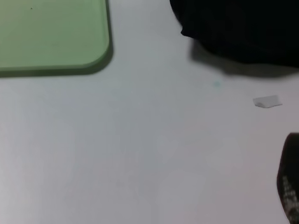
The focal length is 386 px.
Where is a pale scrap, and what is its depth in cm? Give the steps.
Pixel: (266, 102)
Edges: (254, 104), (279, 100)
Apparent size = sqrt((279 - 254)**2 + (104 - 100)**2) = 25 px
Actual size ~ 2.7 cm
Distance = focal length * actual size / apparent size = 386 * 2.7 / 25 = 41.7 cm
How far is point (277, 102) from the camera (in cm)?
40.8
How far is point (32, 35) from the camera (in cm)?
43.3
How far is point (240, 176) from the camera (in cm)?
36.6
